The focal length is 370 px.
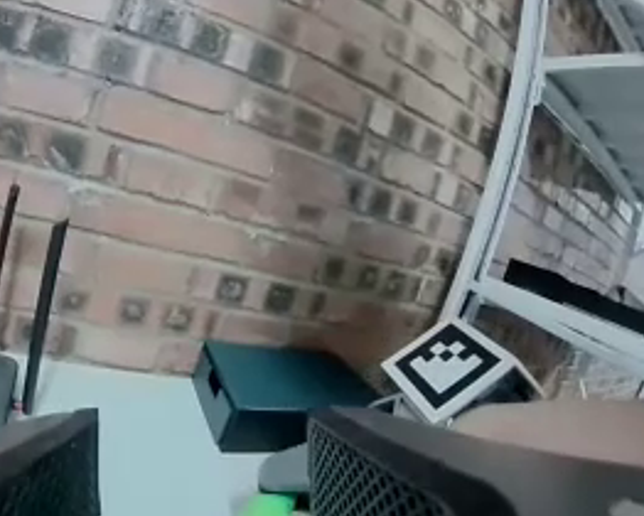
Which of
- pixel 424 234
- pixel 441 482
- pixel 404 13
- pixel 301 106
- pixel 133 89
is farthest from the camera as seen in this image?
pixel 424 234

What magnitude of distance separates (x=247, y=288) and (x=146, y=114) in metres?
0.272

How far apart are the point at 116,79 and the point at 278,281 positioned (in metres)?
0.348

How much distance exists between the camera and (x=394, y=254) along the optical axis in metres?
0.651

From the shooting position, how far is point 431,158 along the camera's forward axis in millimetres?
641

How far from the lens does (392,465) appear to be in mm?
70

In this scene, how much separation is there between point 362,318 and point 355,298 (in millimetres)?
46

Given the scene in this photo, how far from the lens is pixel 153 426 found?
37.5 cm

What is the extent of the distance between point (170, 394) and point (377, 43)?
0.586 m

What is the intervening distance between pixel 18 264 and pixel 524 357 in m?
1.209

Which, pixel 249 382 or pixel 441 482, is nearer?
pixel 441 482

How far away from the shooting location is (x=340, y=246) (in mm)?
584

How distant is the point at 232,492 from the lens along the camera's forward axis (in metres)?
0.338

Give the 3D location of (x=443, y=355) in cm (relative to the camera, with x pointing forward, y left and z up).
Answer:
(24.6, -8.0, -6.2)

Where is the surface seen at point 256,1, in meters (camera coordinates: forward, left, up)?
(0.411, 0.066, 0.328)

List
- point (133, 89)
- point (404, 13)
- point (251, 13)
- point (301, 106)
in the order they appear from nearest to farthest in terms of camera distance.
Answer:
1. point (133, 89)
2. point (251, 13)
3. point (301, 106)
4. point (404, 13)

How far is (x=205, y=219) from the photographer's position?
454 mm

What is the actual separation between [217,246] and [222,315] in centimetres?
10.3

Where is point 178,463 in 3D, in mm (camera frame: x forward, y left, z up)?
(341, 138, -218)

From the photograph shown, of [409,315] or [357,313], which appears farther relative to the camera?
[409,315]

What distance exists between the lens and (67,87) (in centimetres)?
32.0

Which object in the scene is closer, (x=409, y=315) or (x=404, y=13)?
(x=404, y=13)

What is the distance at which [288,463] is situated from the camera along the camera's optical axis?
9.59 inches
